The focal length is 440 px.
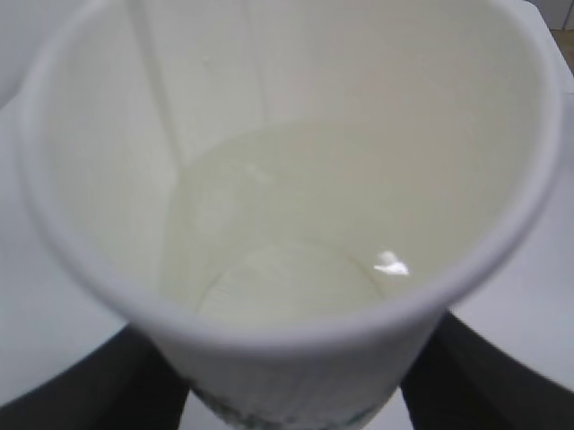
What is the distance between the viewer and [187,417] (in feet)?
0.79

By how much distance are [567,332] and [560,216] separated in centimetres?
9.5

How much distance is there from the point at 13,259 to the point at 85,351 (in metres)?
0.11

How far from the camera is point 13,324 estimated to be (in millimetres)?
291

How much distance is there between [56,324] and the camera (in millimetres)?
289

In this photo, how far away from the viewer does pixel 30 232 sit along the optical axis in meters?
0.35

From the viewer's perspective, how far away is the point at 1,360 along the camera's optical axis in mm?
273

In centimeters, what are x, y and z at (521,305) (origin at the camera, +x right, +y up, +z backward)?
(14.4, -6.4, -27.3)

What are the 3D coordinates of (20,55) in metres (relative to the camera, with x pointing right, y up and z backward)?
(-0.322, 0.175, -0.537)

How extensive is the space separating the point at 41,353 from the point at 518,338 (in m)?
0.29

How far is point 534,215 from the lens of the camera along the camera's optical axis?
12.63 inches

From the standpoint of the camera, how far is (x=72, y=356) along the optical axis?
27.2 centimetres

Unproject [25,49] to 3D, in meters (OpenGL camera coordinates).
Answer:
(-0.318, 0.184, -0.542)

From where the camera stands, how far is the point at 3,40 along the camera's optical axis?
527mm

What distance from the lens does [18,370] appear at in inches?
10.56
